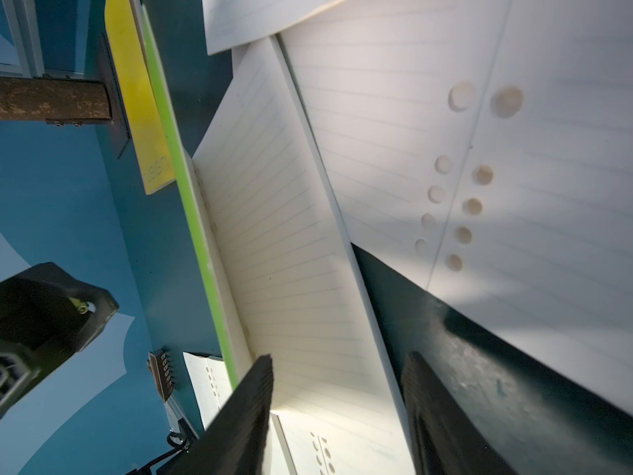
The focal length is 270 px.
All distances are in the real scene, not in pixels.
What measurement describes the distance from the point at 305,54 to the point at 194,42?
0.127 metres

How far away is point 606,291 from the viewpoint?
0.209ft

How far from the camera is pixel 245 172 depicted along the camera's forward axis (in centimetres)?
17.4

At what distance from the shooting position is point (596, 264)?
64 millimetres

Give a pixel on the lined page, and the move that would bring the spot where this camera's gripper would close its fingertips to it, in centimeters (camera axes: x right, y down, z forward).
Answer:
(290, 266), offset (-2.1, -3.2, 6.4)

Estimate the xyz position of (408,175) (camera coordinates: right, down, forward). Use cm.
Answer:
(3.4, -2.1, 9.5)

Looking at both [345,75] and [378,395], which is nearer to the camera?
[345,75]

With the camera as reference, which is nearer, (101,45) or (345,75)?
(345,75)

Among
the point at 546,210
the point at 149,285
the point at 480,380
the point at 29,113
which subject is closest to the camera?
the point at 546,210

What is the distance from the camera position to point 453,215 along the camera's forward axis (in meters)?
0.087

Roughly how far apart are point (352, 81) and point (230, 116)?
0.100 metres

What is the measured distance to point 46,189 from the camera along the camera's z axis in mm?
625

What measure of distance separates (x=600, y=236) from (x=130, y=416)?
94.1cm

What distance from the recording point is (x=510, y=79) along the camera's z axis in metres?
0.068

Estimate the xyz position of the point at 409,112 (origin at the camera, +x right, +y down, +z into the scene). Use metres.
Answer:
(0.033, -0.040, 0.090)

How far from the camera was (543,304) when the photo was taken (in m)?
0.074

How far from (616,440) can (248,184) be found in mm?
185

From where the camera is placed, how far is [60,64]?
561 millimetres
